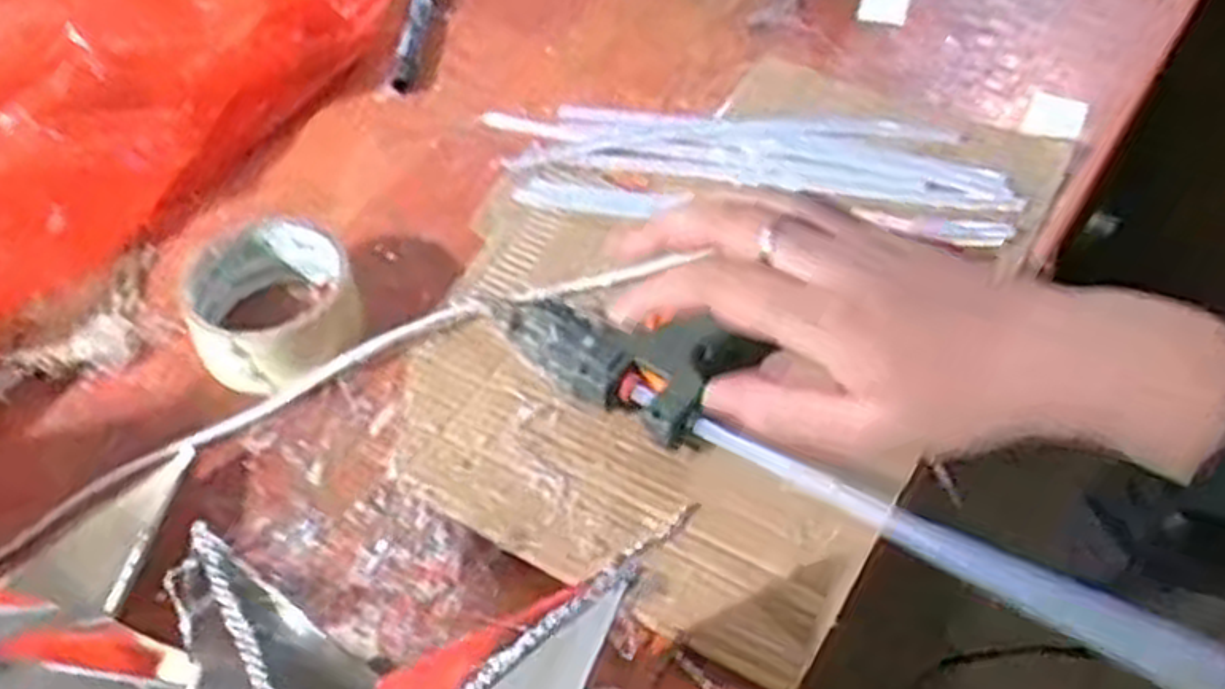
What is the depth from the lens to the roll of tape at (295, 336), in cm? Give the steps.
Edges: (191, 343), (350, 263)
Physical size across the line of sight ≈ 9.1 cm
Size in pixels = √((350 − 191)² + (343 − 263)²) = 178 px
Focal length ≈ 1140 px
Distance = focal length × physical size / size in pixels = 1140 × 9.1 / 178 = 58.3 cm
